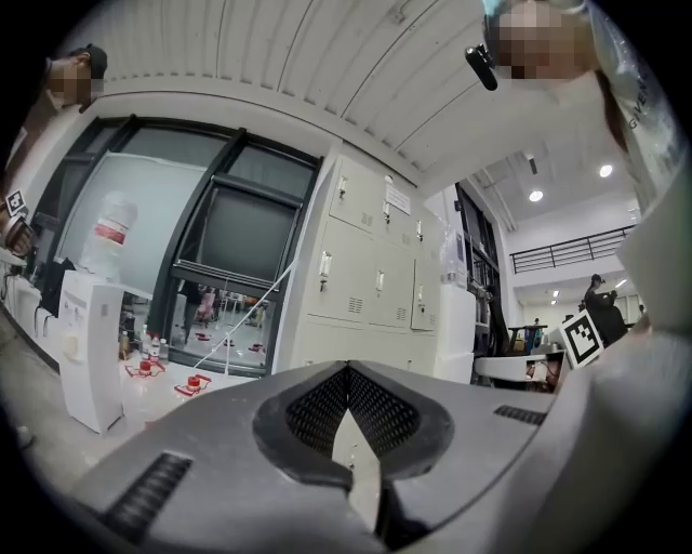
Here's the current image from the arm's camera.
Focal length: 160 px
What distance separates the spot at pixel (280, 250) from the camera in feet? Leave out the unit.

4.5

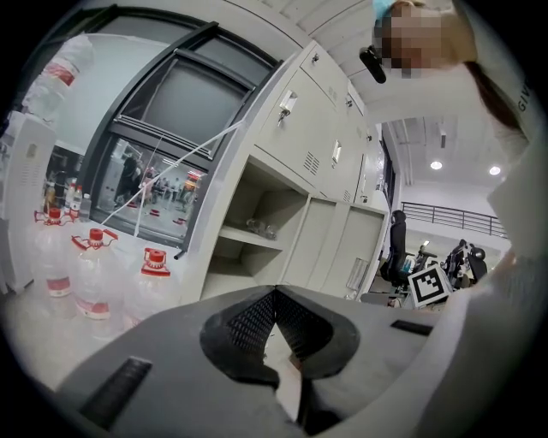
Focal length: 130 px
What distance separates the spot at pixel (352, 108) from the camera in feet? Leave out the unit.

1.8

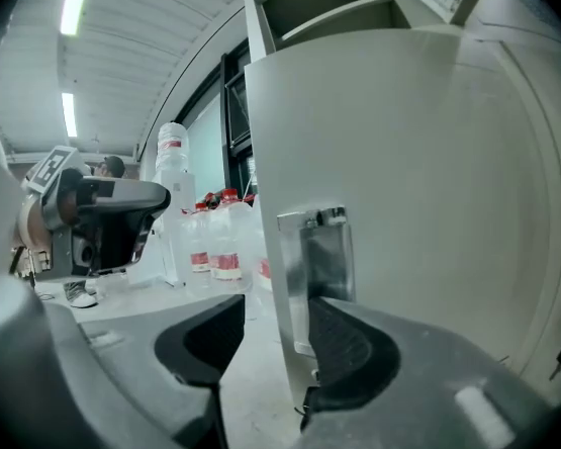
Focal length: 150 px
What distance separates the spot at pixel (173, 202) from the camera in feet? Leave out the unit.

3.1

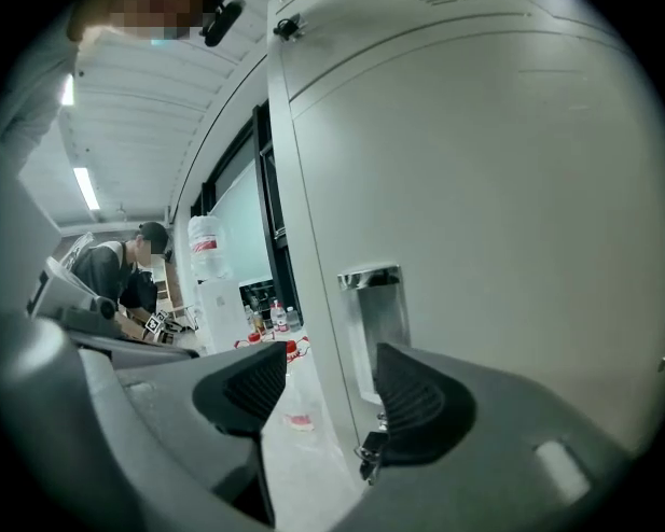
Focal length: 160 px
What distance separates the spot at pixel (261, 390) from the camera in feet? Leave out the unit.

0.2

